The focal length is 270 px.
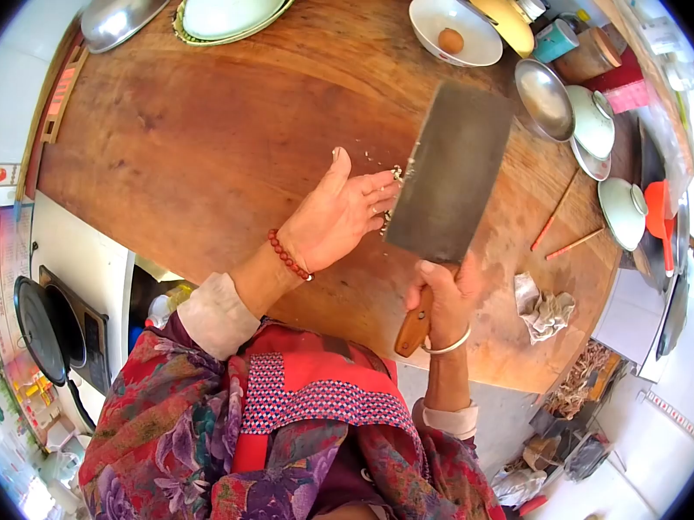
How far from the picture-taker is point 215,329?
233 millimetres

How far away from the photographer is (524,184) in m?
0.372

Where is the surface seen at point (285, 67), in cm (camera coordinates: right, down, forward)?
(-9.3, -29.3, 32.0)

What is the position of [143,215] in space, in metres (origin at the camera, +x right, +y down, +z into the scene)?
(-0.353, -0.077, 0.359)

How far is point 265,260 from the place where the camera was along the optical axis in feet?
0.814

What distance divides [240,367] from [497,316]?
0.424 metres

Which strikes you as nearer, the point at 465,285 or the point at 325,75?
the point at 465,285

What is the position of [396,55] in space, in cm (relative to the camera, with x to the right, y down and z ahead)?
(8.0, -32.1, 32.2)

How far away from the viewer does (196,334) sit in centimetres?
22.6

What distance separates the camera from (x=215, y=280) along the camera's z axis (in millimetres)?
255

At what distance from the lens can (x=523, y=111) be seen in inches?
11.12

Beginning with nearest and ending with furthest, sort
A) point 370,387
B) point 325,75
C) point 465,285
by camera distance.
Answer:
point 370,387 → point 465,285 → point 325,75

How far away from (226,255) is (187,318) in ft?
0.550

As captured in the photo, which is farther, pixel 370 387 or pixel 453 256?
pixel 453 256

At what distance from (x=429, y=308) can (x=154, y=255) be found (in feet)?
1.439

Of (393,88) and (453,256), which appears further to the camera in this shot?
(393,88)

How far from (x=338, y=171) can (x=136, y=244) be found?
0.401 metres

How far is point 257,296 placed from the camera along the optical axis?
9.84 inches

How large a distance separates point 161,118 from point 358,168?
13.61 inches

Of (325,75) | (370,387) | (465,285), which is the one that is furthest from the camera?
(325,75)

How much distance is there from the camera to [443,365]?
27.6 centimetres

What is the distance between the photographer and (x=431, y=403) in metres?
0.287

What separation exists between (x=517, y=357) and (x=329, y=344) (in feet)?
1.361
